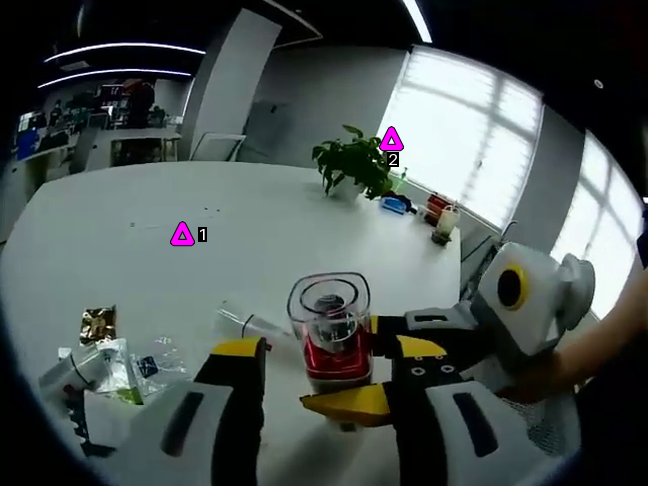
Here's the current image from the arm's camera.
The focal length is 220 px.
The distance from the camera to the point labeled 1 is 36 centimeters.
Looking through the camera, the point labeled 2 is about 223 centimeters away.
